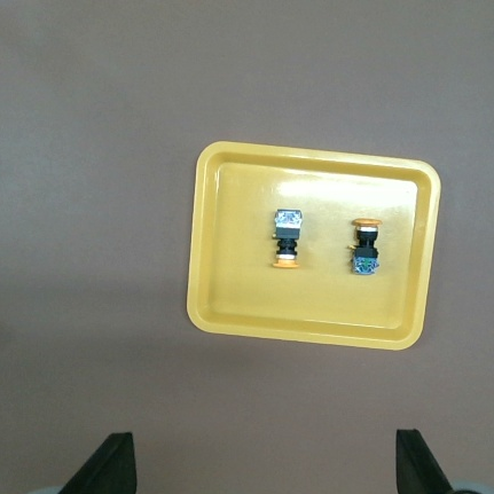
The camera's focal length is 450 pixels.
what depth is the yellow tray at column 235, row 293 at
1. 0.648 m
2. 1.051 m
1. 0.648 m
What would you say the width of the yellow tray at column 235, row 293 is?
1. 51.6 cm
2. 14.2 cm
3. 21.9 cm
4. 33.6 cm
4. 33.6 cm
